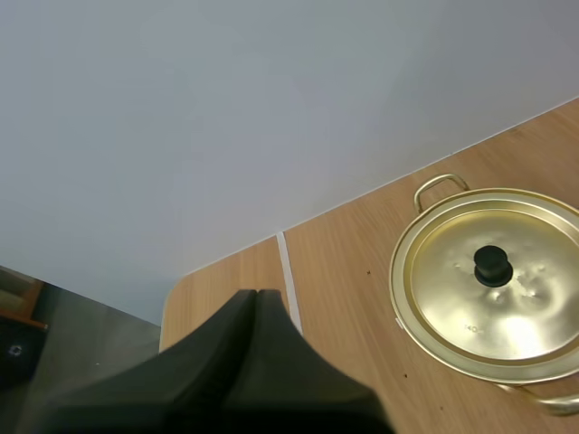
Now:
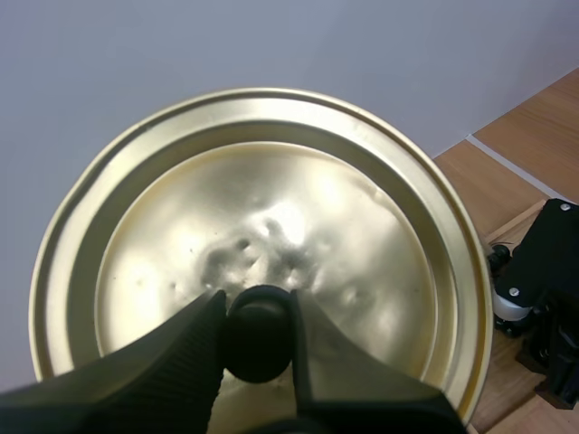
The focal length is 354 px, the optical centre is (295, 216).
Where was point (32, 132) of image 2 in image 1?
out of view
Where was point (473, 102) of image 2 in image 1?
out of view
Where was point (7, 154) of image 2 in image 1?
out of view
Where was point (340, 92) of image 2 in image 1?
out of view
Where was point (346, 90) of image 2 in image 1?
out of view
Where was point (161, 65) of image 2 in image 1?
out of view
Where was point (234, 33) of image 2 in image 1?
out of view
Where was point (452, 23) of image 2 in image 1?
out of view
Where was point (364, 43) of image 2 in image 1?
out of view
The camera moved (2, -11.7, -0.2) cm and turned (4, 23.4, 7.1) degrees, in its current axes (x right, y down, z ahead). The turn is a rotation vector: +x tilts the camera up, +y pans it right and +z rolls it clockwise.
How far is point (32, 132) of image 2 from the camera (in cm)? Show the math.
Same point in image 1: out of view, so can't triangulate
Estimated depth: about 23.8 cm
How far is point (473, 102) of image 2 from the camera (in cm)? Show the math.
Same point in image 1: out of view, so can't triangulate
Estimated depth: about 49.9 cm
